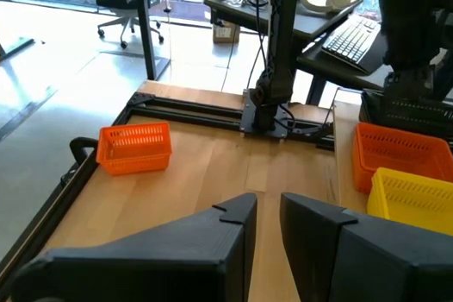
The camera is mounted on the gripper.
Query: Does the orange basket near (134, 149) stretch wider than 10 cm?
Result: Yes
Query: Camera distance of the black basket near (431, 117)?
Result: 51.1 cm
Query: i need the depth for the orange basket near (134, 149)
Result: 69.3 cm
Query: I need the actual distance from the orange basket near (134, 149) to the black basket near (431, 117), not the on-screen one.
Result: 64.7 cm
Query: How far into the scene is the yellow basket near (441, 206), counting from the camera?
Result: 41.8 cm
